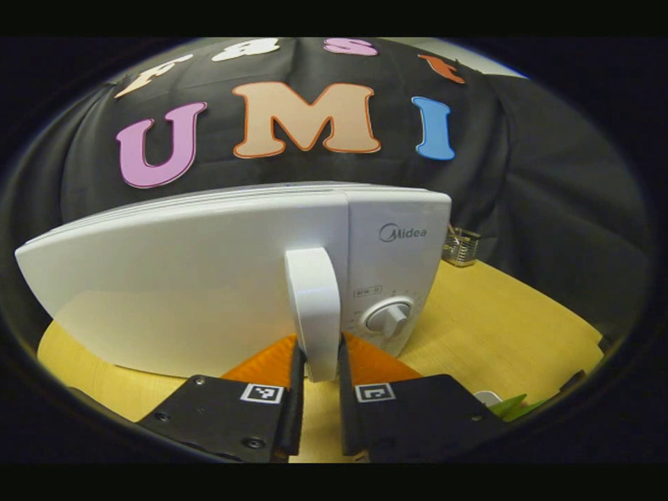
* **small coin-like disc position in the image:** Not found
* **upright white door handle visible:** Yes
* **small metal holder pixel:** 461,245
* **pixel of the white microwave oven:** 208,278
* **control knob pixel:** 387,319
